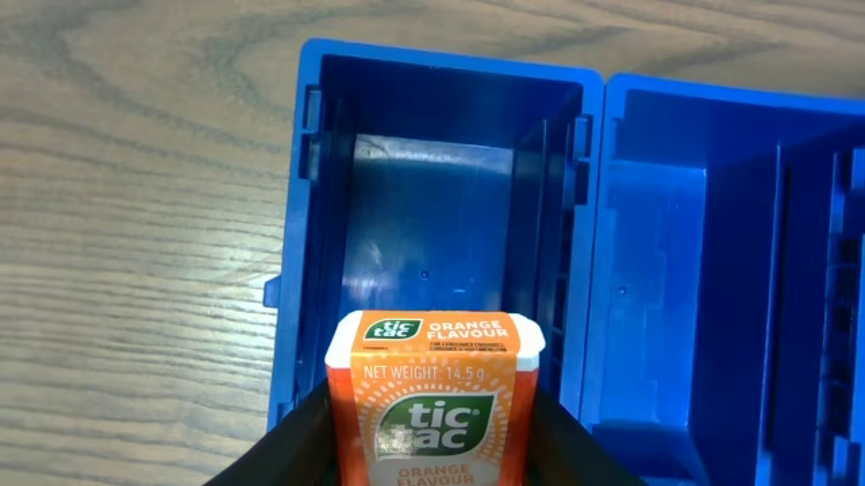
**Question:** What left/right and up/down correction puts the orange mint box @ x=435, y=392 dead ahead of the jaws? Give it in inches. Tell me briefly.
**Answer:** 0.1 inches right and 0.8 inches up, roughly.

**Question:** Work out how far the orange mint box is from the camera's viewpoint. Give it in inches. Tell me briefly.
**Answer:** Depth: 2.9 inches.

